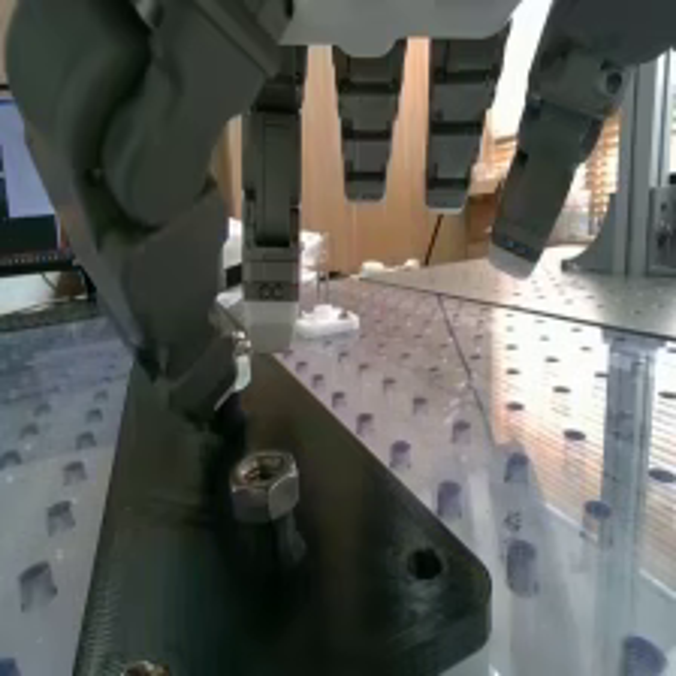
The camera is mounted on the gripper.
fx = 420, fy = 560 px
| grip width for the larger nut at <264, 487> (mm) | 12 |
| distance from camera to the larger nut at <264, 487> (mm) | 77 |
